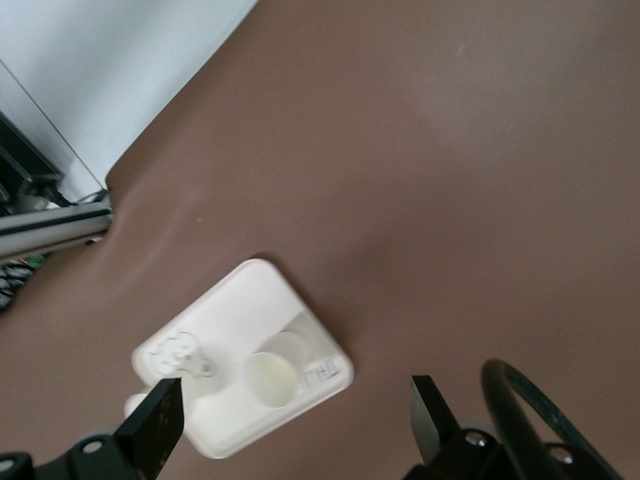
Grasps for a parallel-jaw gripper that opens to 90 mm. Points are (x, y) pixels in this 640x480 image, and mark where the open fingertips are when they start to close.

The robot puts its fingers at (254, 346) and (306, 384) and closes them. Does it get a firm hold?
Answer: Yes

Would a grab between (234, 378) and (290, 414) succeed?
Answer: No

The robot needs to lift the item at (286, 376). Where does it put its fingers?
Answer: [[253, 345], [310, 380]]

